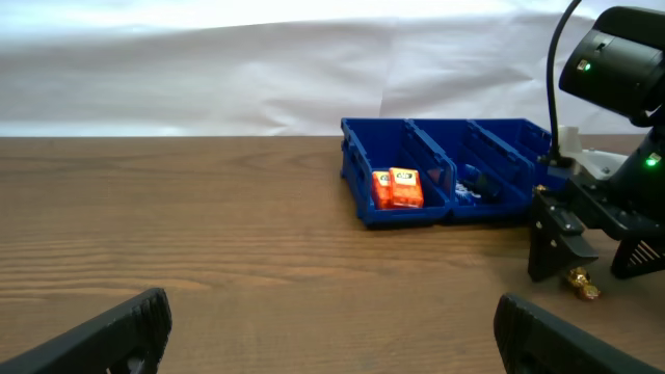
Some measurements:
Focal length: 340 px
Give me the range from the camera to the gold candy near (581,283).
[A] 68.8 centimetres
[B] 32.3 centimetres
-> B
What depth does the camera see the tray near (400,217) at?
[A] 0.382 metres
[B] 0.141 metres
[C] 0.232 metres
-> A
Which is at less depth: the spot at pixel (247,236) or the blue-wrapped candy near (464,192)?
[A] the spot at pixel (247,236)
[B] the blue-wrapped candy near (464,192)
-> A
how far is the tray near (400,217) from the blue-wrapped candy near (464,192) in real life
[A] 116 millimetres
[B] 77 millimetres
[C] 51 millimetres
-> A
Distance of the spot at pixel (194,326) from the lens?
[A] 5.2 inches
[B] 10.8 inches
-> B
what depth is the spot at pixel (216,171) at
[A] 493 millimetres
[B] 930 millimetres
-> A
